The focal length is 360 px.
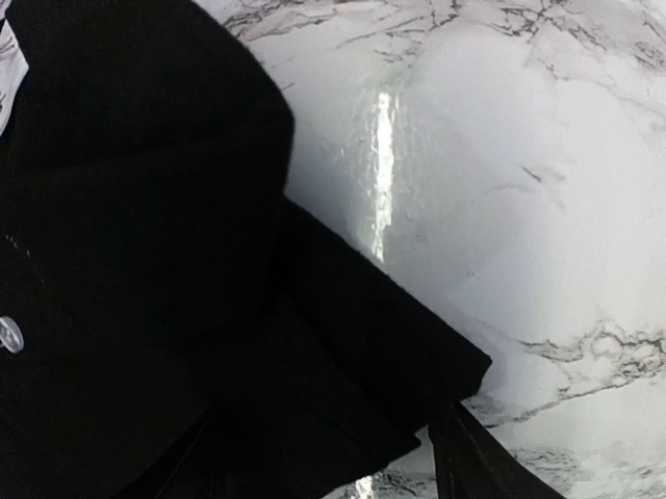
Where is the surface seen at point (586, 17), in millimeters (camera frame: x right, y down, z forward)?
(91, -80, 83)

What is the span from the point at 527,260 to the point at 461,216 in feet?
0.076

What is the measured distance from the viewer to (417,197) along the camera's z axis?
0.099 metres

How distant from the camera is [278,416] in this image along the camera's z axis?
0.330 ft

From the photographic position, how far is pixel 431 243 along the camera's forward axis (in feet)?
0.320

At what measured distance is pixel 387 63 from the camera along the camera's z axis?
0.101 m

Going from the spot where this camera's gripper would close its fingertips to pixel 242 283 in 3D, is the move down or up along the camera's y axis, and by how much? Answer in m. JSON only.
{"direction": "up", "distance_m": 0.042}

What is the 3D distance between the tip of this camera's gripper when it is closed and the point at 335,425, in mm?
6

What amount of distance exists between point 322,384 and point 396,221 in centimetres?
5.2

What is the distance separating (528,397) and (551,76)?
3.90 inches

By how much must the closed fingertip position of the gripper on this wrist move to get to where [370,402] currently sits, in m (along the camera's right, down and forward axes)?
(0.013, -0.006, 0.005)

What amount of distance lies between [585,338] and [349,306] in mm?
73

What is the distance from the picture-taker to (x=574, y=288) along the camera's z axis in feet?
0.285

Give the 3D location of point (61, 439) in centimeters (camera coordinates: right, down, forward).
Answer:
(-10.0, 7.3, 9.7)

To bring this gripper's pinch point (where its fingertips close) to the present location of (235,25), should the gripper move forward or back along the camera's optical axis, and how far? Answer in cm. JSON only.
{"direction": "forward", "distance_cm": 2.1}

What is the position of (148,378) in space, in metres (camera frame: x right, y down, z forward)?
(-0.056, 0.042, 0.100)

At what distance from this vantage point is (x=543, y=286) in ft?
0.293

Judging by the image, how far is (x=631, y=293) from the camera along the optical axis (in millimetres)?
81

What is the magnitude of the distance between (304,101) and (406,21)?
4.4 cm

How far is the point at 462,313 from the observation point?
3.74 inches

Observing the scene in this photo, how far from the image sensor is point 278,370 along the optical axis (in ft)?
0.337

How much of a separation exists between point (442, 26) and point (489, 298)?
86mm
